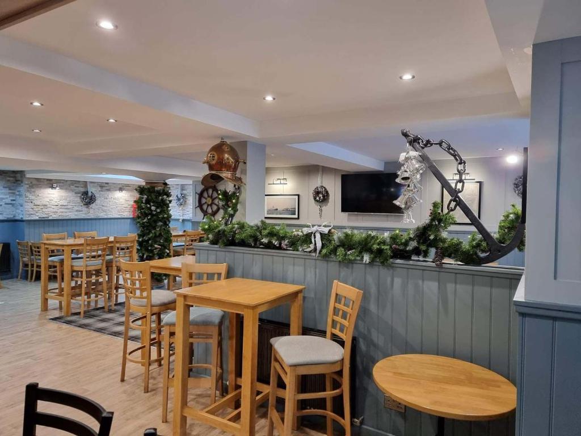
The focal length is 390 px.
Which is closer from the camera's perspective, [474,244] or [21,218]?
[474,244]

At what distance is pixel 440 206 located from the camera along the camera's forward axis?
8.61ft

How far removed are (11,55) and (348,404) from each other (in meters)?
2.96

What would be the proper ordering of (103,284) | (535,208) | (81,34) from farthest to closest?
(103,284) > (81,34) > (535,208)

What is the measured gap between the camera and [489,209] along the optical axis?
733cm

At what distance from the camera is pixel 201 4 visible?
1.97m

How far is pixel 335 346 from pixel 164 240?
19.4ft

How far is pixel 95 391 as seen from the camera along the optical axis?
3287mm

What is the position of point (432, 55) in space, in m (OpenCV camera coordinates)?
(0.94, -1.07, 2.60)

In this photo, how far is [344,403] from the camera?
2.43 metres

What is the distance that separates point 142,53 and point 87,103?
91 cm

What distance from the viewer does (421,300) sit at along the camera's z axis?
254 centimetres

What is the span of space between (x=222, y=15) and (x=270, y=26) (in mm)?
280

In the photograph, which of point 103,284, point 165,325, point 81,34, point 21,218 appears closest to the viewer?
point 81,34

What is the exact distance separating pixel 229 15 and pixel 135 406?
2872mm

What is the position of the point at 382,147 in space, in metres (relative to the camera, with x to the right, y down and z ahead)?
(1.46, -1.13, 6.28)

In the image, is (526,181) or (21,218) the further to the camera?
(21,218)

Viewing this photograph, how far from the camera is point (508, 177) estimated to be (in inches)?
283

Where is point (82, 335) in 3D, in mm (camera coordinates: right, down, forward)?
(-2455, 1390, 4652)

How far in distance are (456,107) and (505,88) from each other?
41 cm

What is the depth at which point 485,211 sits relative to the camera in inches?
290

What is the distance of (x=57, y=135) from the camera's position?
5711 mm

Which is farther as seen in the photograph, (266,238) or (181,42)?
(266,238)
